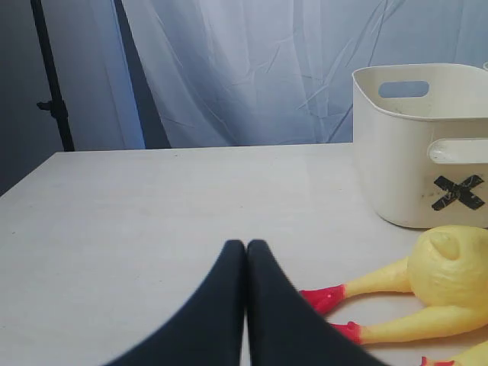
<question>What's the camera depth reading for the whole rubber chicken @ 444,271? I need it in mm.</question>
<answer>307 mm</answer>
<question>Should the end effector go left or right so it's aligned with the whole rubber chicken @ 444,271?</question>
<answer>right</answer>
<question>My camera shows the whole rubber chicken @ 444,271; should I move up or down in this frame to point straight at it?</question>
<answer>down</answer>
